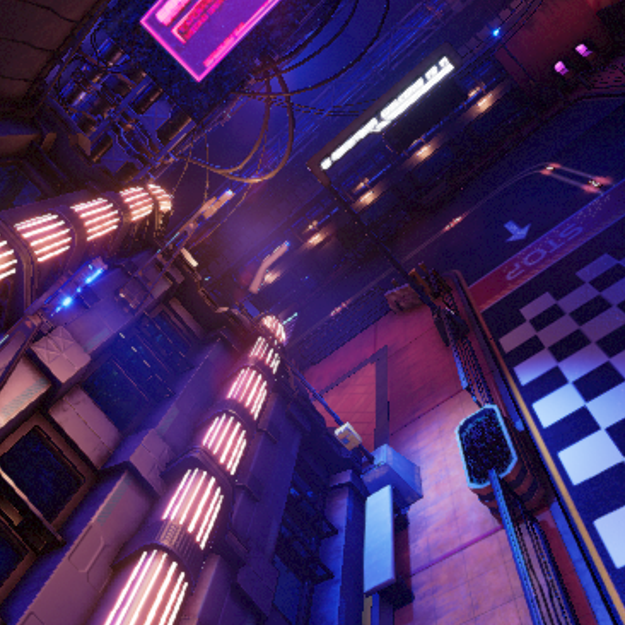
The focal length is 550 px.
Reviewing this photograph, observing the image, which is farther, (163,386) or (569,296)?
(569,296)

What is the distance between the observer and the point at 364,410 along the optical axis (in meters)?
18.5

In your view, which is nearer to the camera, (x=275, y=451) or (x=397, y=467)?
(x=275, y=451)

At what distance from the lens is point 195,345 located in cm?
1298

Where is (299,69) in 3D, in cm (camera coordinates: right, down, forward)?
(-147, -2604, 5547)

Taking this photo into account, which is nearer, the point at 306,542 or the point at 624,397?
the point at 624,397

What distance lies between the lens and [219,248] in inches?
1691

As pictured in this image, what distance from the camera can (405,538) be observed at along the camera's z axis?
12209 millimetres

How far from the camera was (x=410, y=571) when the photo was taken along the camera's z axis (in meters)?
11.4

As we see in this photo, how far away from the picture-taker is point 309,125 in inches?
1473

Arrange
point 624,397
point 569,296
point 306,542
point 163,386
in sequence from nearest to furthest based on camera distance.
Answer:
1. point 163,386
2. point 624,397
3. point 306,542
4. point 569,296

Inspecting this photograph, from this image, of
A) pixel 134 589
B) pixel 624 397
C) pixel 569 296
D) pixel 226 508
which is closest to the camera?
pixel 134 589

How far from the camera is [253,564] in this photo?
9.34 m

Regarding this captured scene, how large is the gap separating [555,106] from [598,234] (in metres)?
21.1

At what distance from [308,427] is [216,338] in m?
3.09

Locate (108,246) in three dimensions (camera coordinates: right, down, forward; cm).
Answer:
(-419, -135, 1065)

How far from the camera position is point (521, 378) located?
562 inches

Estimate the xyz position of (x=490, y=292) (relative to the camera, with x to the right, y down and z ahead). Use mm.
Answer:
(5934, -813, 19495)

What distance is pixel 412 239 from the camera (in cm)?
3363

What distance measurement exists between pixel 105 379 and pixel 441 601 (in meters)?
6.96

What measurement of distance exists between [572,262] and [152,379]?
12959 mm

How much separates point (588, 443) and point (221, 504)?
272 inches

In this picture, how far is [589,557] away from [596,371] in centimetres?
444
